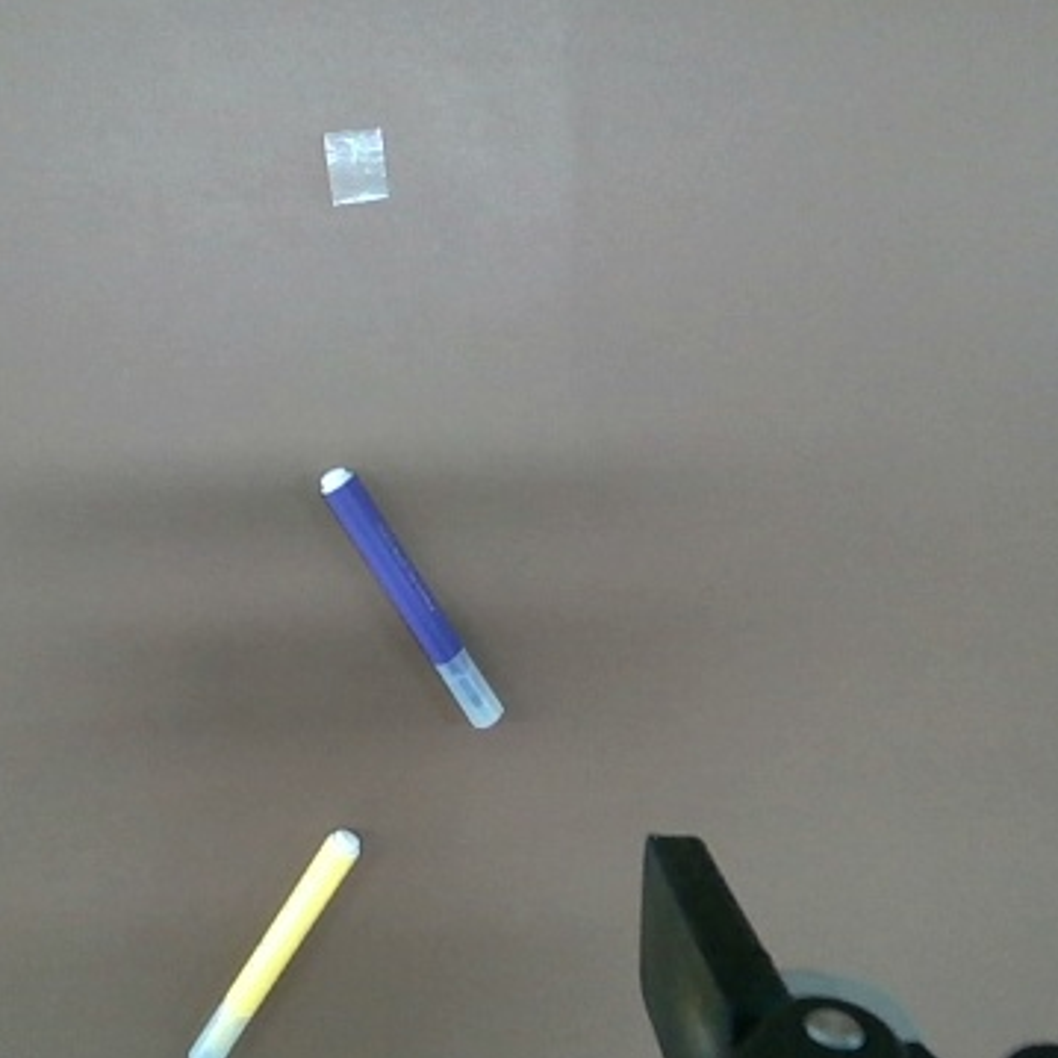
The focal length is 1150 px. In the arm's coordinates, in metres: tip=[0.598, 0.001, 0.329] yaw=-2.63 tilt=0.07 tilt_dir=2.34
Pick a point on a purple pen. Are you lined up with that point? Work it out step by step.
Purple pen: at (343, 487)
Where the gripper would land: (344, 454)
Error right in the image: about -0.001 m
Error up in the image: about -0.013 m
Image right, in the arm's axes = (cos(yaw), sin(yaw)) = (cos(-2.63), sin(-2.63)) = (-0.872, -0.490)
Image up, in the arm's axes = (-sin(yaw), cos(yaw)) = (0.490, -0.872)
Move = error right * image right + error up * image up = -0.001 * (-0.872, -0.490) + (-0.013) * (0.490, -0.872) = (-0.005, 0.012) m
New position = tip + move = (0.598, 0.001) + (-0.005, 0.012) = (0.593, 0.013) m
Distance to move = sqrt((-0.005)^2 + 0.012^2) = 0.013 m
Lined up (within 0.02 m)? 0.013 < 0.02, so yes
